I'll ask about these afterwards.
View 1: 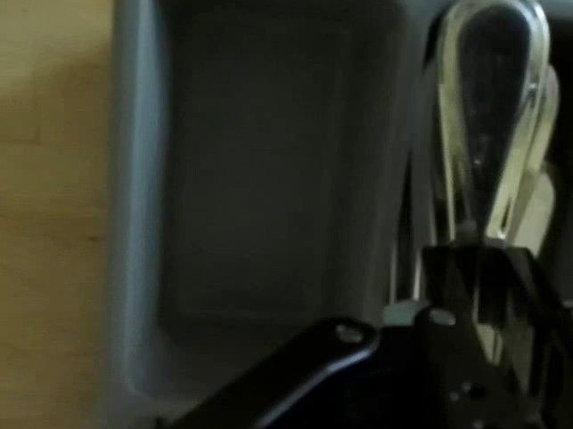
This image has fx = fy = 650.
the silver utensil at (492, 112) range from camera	160 mm
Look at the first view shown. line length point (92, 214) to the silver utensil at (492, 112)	124 mm
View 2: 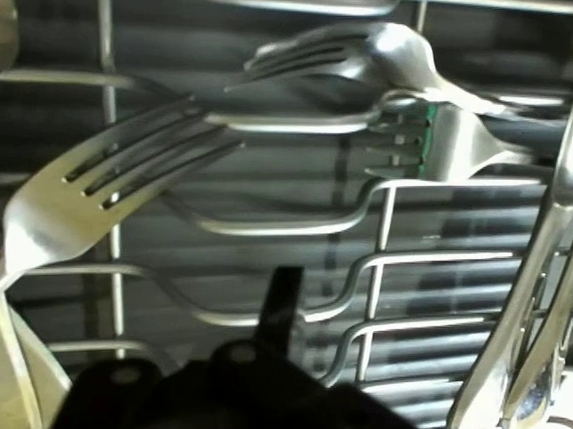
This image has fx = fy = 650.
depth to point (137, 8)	194 mm
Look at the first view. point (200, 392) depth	182 mm
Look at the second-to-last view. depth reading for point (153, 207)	185 mm
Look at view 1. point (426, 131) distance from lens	163 mm
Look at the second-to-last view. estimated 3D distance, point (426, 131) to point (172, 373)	97 mm
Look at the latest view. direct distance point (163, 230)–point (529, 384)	167 mm
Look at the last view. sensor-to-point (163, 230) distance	229 mm
